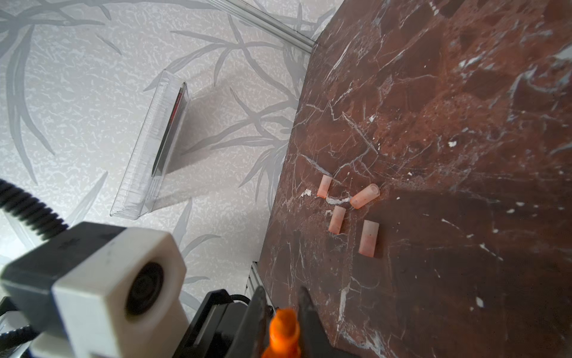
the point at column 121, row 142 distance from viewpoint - 57 cm
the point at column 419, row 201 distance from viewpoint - 19 cm
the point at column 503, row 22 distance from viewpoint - 16 cm
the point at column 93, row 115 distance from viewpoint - 55 cm
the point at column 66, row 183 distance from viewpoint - 53 cm
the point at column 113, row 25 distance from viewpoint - 57 cm
